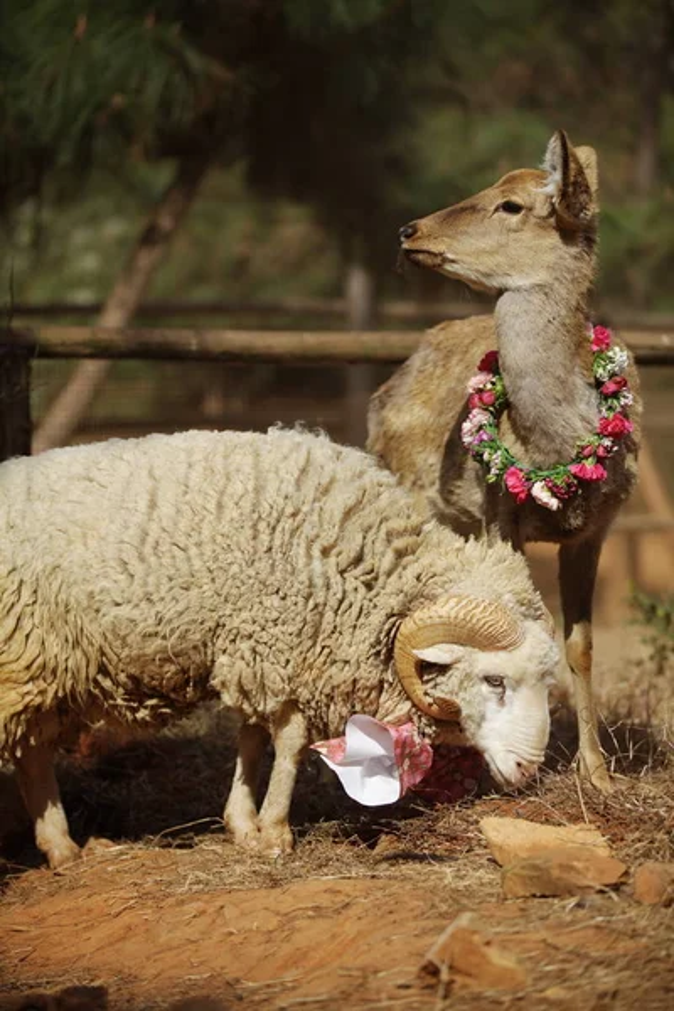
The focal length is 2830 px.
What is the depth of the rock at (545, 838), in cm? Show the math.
Opposite edges: (484, 840), (606, 841)
Physical size ≈ 36.2 cm
Apparent size = √((606 − 484)² + (841 − 840)²) = 122 px
Depth = focal length × physical size / apparent size = 2830 × 36.2 / 122 = 839.7 cm
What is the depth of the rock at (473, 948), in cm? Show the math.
Opposite edges: (452, 922), (519, 989)
Physical size ≈ 22.0 cm
Apparent size = √((519 − 452)² + (989 − 922)²) = 95 px
Depth = focal length × physical size / apparent size = 2830 × 22.0 / 95 = 655.4 cm
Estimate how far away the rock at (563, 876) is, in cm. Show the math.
Opposite edges: (501, 876), (625, 870)
Physical size ≈ 33.4 cm
Apparent size = √((625 − 501)² + (876 − 870)²) = 124 px
Depth = focal length × physical size / apparent size = 2830 × 33.4 / 124 = 762.3 cm
